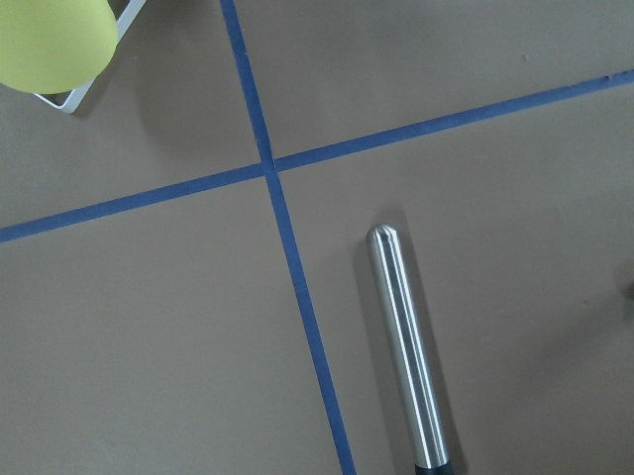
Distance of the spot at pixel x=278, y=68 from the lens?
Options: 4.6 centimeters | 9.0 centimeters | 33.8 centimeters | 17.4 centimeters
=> 33.8 centimeters
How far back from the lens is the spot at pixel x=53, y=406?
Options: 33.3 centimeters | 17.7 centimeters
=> 33.3 centimeters
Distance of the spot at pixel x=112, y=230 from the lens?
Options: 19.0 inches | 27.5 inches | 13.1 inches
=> 13.1 inches
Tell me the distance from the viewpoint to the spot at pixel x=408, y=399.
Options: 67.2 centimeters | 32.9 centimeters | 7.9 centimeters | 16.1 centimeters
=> 32.9 centimeters
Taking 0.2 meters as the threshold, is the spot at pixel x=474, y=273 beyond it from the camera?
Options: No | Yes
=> Yes
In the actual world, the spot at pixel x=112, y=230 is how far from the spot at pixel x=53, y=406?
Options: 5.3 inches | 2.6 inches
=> 5.3 inches
